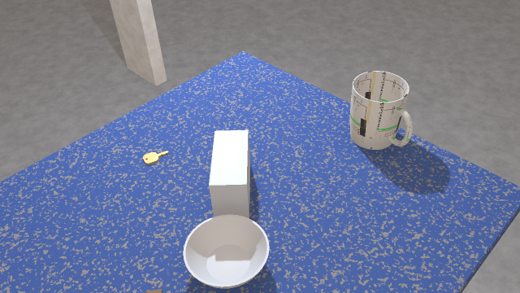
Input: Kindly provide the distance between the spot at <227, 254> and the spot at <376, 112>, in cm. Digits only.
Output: 32
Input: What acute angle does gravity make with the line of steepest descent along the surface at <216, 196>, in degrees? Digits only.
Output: 0
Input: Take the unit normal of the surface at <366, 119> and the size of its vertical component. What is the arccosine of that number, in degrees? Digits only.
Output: 88
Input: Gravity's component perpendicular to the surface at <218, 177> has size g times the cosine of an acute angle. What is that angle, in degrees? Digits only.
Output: 0
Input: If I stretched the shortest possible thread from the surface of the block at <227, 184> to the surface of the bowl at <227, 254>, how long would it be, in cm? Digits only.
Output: 2
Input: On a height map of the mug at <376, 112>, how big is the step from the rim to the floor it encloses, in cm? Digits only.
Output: 10
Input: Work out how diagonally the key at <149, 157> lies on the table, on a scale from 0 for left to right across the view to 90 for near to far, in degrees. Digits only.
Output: 28
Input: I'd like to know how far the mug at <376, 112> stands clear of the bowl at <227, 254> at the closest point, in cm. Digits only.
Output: 26
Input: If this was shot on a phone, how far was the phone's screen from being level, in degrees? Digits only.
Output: 48
